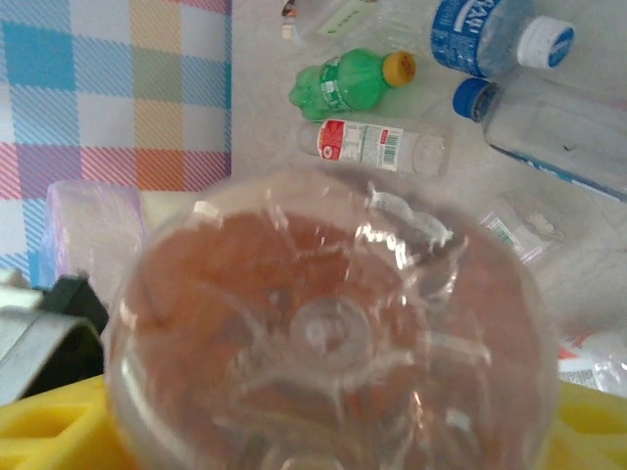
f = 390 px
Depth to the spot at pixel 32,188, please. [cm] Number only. 61
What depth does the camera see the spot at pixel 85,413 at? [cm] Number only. 7
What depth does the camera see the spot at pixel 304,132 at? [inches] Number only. 18
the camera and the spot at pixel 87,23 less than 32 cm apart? No
